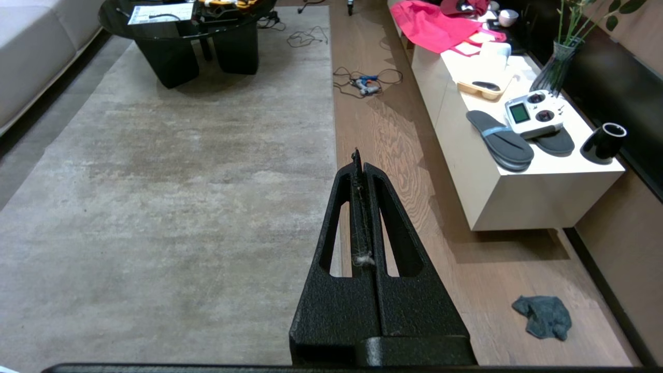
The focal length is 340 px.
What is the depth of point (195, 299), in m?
1.149
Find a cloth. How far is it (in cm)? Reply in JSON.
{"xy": [543, 315], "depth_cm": 105.3}
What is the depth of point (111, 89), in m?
1.973
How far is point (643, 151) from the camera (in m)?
0.989
